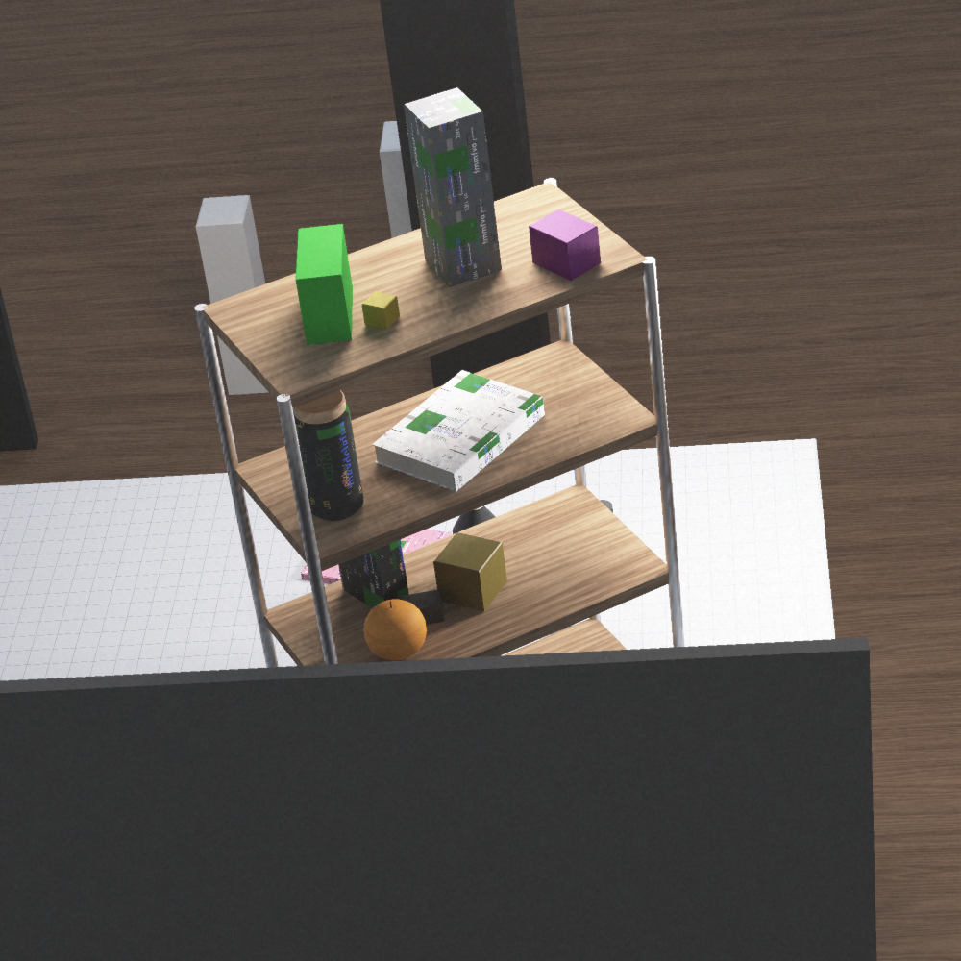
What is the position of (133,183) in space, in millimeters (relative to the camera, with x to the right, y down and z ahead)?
(-896, -767, 6698)

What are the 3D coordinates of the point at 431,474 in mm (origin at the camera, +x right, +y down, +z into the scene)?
(-58, -7, 3047)

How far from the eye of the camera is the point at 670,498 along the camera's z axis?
3.161 metres

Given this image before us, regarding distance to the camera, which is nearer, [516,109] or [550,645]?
[550,645]

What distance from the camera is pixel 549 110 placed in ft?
22.231

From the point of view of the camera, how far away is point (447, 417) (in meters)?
3.111

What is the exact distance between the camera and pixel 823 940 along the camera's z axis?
9.639ft

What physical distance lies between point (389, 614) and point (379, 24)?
443.3cm

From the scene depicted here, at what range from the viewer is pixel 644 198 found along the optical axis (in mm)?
6356

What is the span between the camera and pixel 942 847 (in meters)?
4.456

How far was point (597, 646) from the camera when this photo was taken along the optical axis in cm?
348.6

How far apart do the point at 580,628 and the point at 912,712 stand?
1403mm

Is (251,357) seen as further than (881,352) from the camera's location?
No

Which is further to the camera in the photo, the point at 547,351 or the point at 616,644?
the point at 616,644

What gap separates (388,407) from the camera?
3.189 meters

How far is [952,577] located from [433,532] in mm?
1640

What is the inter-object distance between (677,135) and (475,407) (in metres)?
3.597
